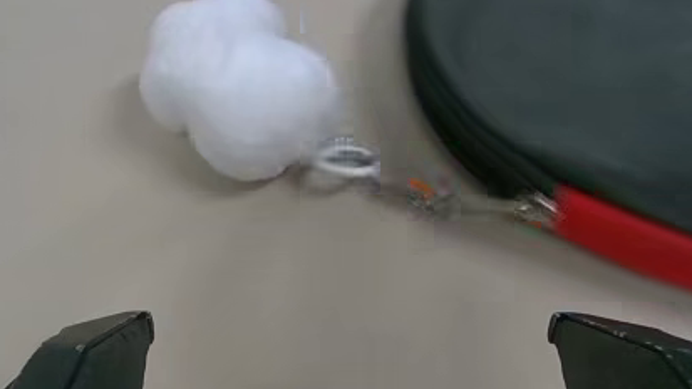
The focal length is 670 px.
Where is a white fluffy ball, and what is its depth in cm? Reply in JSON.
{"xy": [237, 84], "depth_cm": 17.2}
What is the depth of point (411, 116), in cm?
19.7
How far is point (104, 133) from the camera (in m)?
0.20
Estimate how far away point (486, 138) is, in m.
0.17
